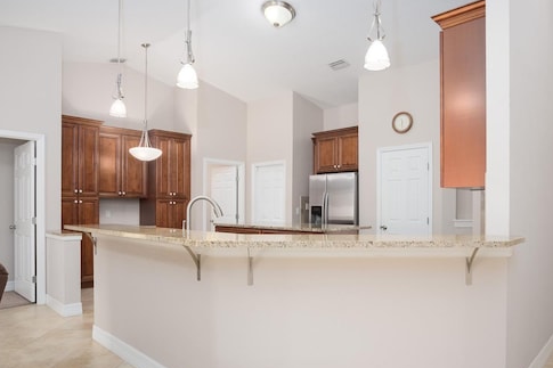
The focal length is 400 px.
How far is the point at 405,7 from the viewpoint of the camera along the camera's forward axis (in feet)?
13.6

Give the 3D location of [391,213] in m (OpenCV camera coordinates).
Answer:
(1.54, 0.40, 5.33)

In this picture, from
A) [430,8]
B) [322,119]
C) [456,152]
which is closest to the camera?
[456,152]

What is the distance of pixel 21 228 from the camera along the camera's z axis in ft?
16.5

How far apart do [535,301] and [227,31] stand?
4.41 m

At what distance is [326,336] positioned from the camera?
80.3 inches

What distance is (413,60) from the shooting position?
16.4 feet

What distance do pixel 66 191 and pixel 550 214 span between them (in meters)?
5.22

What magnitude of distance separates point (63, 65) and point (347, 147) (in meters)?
4.25

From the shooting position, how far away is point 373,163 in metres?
5.49

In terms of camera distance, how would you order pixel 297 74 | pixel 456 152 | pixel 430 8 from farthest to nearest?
1. pixel 297 74
2. pixel 430 8
3. pixel 456 152

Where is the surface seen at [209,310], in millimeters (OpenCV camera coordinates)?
(-352, 664, 2105)

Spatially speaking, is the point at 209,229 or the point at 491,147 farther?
the point at 209,229

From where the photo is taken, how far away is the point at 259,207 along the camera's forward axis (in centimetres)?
698

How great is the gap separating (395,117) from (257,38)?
2.08m

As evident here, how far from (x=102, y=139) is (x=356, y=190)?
3.68 m

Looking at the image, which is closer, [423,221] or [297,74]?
[423,221]

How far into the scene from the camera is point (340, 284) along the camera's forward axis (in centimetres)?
203

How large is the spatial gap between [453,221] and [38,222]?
4.89 m

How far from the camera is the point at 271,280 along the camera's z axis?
2.05 m

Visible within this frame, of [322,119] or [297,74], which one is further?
[322,119]

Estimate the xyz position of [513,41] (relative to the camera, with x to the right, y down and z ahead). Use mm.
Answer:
(1309, -786, 2202)

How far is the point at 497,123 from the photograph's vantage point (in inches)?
84.4
